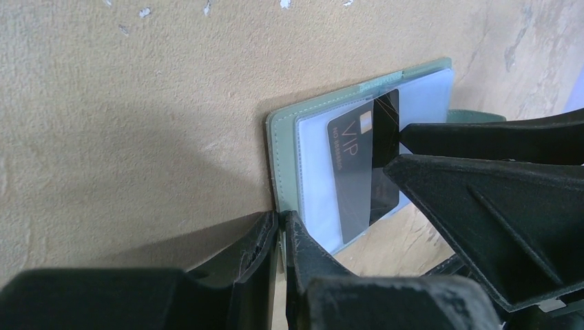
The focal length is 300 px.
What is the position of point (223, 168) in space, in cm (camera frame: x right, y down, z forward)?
(-3.1, 0.0, 12.5)

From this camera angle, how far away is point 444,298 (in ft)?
0.102

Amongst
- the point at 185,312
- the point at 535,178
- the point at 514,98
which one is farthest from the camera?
the point at 514,98

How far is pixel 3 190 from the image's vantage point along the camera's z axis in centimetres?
8.3

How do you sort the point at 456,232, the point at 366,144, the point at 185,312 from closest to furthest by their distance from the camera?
the point at 185,312, the point at 456,232, the point at 366,144

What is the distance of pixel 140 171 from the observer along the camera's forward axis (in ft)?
0.341

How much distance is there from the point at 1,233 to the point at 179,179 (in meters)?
0.052

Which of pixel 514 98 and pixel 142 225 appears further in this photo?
pixel 514 98

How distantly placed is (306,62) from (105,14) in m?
0.077

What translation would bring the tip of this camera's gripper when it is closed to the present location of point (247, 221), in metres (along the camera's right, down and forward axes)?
(-0.016, 0.001, -0.004)

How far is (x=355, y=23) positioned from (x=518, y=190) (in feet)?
0.338

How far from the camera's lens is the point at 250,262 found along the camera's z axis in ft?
0.267

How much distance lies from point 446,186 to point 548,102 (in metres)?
0.440

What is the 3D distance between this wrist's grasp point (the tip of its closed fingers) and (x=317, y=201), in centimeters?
2.4

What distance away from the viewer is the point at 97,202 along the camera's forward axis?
0.098 meters

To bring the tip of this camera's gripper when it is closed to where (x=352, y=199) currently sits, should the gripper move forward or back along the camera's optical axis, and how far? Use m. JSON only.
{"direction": "forward", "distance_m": 0.028}

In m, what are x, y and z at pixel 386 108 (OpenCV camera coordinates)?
(0.052, -0.034, 0.170)

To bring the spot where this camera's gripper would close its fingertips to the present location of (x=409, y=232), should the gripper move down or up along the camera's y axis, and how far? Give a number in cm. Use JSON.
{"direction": "down", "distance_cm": 3.5}

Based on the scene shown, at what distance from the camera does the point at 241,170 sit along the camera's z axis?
0.131 metres

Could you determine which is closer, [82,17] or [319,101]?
[82,17]

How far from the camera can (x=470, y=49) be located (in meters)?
0.226

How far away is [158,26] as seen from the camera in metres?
0.092

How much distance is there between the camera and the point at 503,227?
124 mm

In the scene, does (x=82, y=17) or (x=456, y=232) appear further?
(x=456, y=232)

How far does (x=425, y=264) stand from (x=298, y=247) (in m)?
0.295

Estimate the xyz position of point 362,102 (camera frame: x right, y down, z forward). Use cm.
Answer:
(3.5, -3.4, 15.7)

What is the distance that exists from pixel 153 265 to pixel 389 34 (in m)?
0.162
